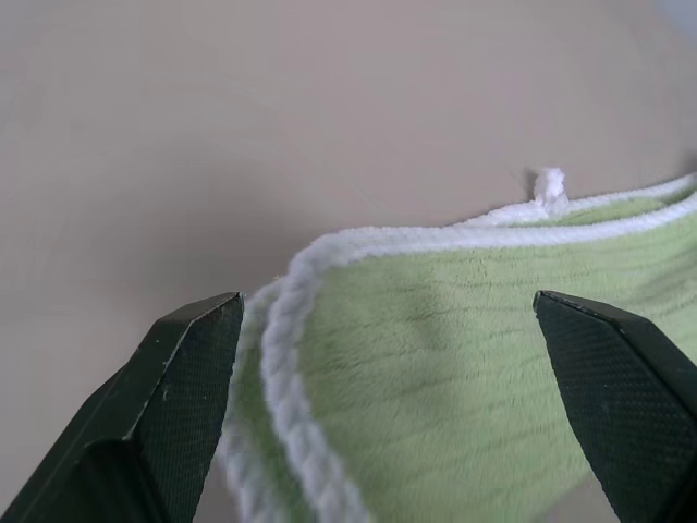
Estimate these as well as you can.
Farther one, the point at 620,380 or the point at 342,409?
point at 342,409
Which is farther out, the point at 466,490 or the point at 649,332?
point at 466,490
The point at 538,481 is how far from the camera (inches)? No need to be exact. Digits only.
6
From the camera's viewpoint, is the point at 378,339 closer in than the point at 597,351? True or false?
false
